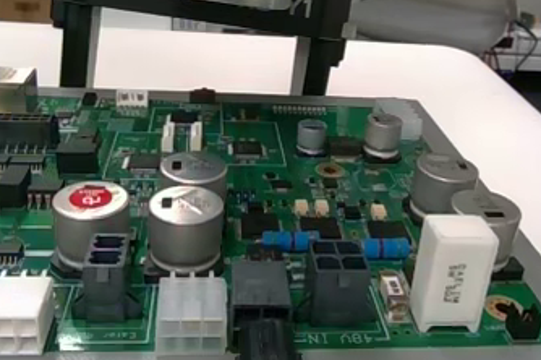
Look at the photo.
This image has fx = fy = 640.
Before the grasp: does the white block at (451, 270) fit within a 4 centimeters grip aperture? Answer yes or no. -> Yes
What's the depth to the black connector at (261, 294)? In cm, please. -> 13 centimeters
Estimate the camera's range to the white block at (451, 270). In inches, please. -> 5 inches
